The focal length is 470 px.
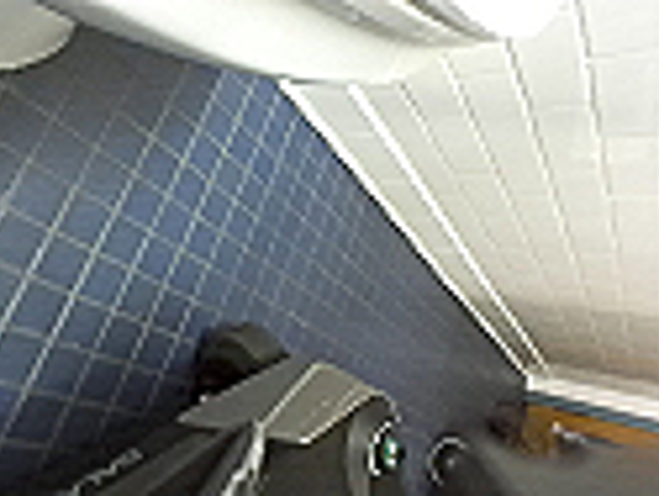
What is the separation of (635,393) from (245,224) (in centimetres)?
185.1

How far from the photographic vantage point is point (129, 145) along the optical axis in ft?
1.793

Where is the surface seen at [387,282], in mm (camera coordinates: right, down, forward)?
(129, 77, 1066)

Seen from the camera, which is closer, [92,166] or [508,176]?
[92,166]

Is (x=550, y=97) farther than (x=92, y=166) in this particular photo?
Yes

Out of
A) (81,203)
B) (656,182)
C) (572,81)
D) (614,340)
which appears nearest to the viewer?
(81,203)

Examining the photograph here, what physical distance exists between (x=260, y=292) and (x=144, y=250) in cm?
21.3

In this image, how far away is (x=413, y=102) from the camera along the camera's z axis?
2.386 feet

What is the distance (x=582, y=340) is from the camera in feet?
5.047

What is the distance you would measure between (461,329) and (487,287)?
19.5 centimetres

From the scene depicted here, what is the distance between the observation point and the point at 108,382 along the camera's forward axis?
0.531 meters

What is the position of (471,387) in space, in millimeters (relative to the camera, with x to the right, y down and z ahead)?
(471, 465, 1570)

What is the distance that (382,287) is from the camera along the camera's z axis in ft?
3.441

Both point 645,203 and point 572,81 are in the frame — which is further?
point 645,203

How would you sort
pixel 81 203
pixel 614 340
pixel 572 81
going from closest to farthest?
pixel 81 203
pixel 572 81
pixel 614 340

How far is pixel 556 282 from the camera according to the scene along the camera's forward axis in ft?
3.886

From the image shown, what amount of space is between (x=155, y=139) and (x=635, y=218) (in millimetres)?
799

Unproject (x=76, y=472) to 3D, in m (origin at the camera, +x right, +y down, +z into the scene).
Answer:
(-0.234, 0.207, 0.423)

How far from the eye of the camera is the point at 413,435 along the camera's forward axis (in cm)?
123.0

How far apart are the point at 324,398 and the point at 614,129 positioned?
54.0 cm

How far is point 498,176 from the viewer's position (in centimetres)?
84.3

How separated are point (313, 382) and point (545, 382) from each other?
6.227 feet

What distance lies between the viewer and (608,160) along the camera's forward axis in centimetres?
72.6
